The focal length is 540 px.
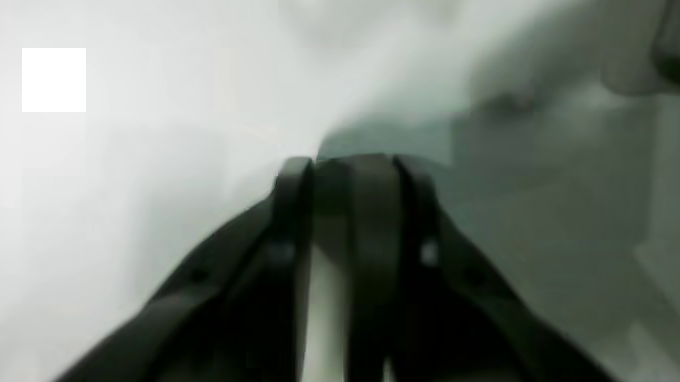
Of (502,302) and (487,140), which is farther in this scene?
(487,140)

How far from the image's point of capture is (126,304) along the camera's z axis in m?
0.151

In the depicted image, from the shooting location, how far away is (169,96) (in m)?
0.135

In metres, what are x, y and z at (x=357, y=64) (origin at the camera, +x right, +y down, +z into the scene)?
(0.004, -0.030, 0.133)

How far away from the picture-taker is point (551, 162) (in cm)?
13.9

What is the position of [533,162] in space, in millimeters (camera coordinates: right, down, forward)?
(50, -7, 139)

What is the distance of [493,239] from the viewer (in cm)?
14.4

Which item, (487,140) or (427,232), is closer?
(427,232)

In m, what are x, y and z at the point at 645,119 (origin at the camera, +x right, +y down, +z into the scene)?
(0.077, -0.018, 0.136)

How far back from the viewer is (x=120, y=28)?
131mm

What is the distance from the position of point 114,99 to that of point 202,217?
3.6 centimetres

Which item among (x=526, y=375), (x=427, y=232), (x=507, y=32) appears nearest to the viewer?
(x=526, y=375)

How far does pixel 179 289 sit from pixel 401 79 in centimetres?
7.7

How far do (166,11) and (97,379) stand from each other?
9.3 cm

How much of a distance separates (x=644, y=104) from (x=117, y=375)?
0.132 m

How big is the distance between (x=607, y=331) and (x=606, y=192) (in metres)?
0.042

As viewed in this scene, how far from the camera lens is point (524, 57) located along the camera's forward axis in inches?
5.18

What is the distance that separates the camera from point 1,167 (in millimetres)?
141

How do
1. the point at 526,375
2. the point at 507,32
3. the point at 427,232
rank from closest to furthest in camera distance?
the point at 526,375 → the point at 427,232 → the point at 507,32

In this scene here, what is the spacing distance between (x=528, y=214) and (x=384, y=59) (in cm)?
5.5

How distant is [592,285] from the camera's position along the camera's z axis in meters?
0.148

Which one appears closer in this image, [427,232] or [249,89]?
[427,232]

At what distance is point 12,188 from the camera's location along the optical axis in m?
0.143
